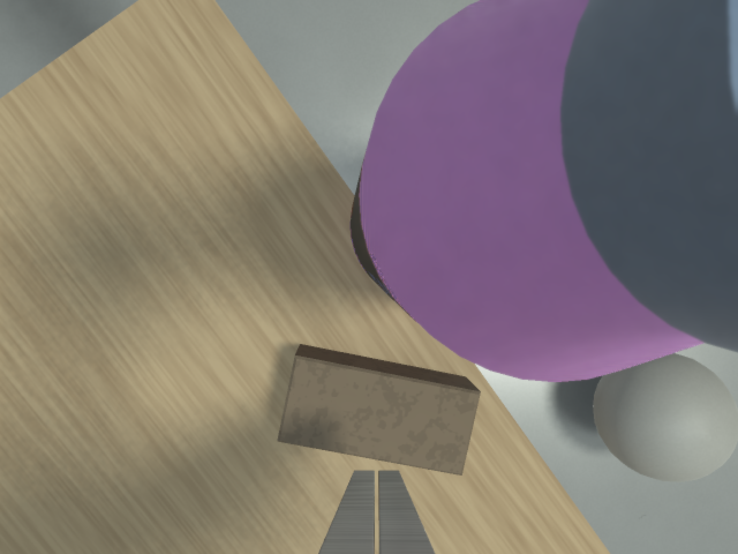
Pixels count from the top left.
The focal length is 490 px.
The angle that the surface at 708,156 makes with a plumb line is 0 deg.
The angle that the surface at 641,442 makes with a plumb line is 40 deg.
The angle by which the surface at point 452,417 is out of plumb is 90 deg.
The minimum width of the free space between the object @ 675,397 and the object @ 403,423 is 0.040 m.
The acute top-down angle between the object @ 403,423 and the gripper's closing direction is 12 deg.
